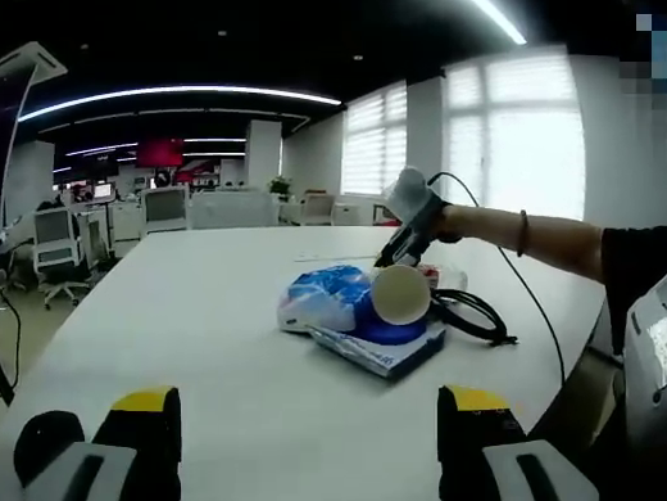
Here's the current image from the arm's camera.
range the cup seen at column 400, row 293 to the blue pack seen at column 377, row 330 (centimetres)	5.3
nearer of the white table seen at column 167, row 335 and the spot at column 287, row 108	white table seen at column 167, row 335
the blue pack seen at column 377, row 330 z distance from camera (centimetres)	30.1
